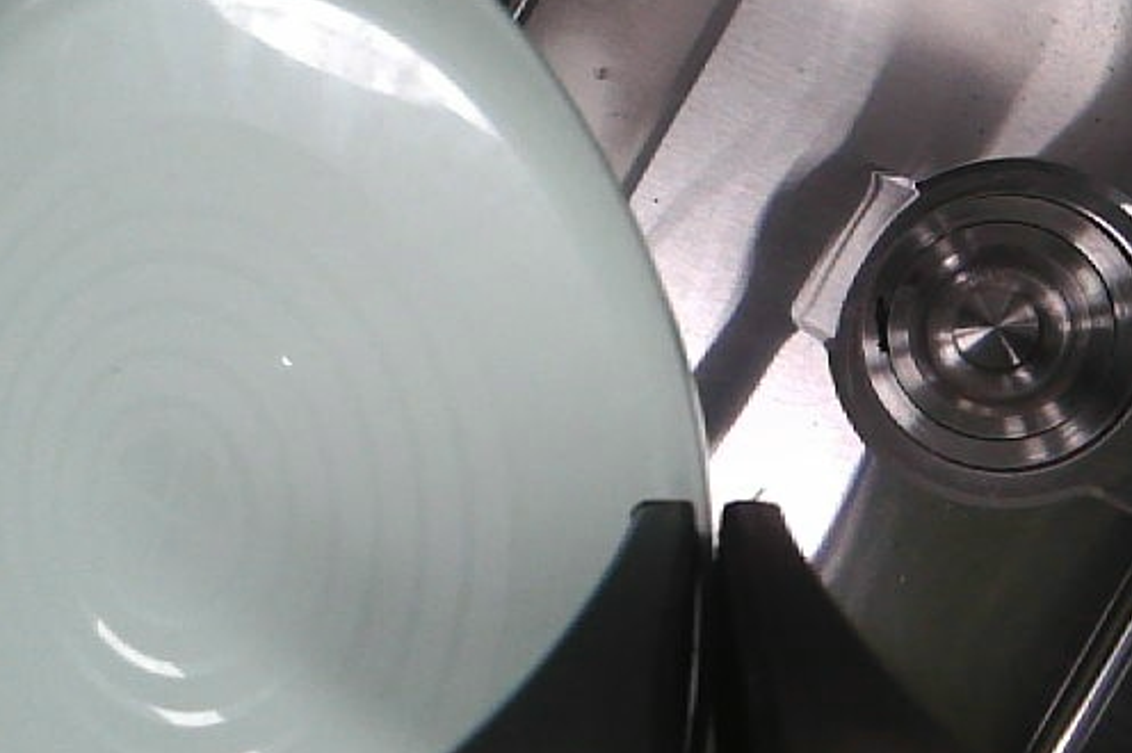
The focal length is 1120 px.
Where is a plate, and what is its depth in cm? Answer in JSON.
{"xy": [338, 393], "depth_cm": 16.0}
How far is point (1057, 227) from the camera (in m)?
0.432
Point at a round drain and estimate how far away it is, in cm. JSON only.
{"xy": [998, 332], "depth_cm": 42.9}
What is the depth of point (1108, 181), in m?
0.433
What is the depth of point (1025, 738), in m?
0.402
